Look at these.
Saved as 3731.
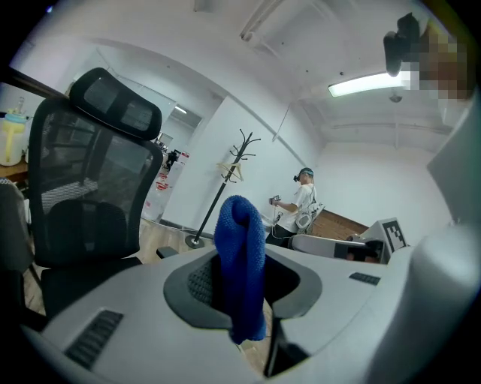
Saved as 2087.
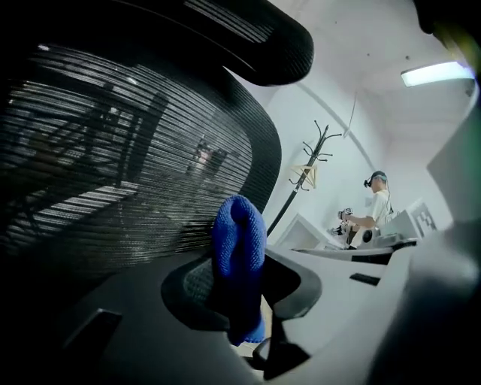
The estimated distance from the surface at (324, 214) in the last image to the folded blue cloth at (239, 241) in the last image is 1.9m.
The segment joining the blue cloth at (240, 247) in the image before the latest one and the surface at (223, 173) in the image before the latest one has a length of 1.6m.
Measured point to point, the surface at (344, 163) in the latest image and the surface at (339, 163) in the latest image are 0.1m apart.
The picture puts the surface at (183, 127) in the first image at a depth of 5.3m.
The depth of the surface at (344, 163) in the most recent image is 1.3m.
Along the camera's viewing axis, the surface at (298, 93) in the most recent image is 1.0m out.
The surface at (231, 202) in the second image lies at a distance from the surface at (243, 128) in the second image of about 0.1m.
